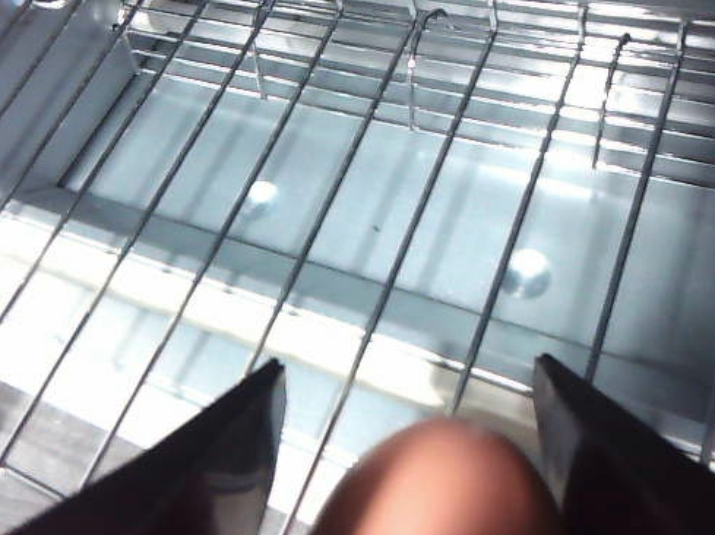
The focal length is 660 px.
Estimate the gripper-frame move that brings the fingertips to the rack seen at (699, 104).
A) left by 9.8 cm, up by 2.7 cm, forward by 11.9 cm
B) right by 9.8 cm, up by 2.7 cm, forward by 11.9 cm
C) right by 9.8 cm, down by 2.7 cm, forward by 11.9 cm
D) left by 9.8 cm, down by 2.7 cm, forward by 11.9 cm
B
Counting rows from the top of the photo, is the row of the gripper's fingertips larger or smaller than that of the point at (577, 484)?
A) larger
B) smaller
B
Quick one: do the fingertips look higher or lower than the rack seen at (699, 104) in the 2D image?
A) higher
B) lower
B
